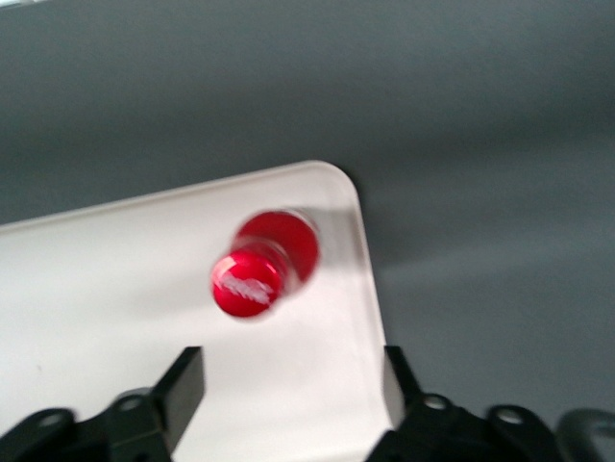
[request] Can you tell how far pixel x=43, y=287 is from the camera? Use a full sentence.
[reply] The distance from the camera to pixel x=43, y=287 comes out to 32.5 cm.
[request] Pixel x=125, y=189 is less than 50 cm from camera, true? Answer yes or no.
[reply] yes
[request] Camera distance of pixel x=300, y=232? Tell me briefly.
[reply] Looking through the camera, pixel x=300, y=232 is about 22.2 cm away.
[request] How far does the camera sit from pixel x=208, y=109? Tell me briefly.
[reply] The distance from the camera to pixel x=208, y=109 is 31.0 cm.
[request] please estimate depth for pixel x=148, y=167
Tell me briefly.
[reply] Pixel x=148, y=167 lies at roughly 31.5 cm from the camera.
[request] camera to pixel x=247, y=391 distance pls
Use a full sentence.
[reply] From where the picture was taken, pixel x=247, y=391 is about 32.8 cm away.
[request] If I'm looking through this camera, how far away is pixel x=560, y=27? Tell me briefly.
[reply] The distance from the camera to pixel x=560, y=27 is 29.8 cm.
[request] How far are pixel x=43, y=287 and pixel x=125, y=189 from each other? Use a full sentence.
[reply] Pixel x=125, y=189 lies at a distance from pixel x=43, y=287 of about 11.6 cm.
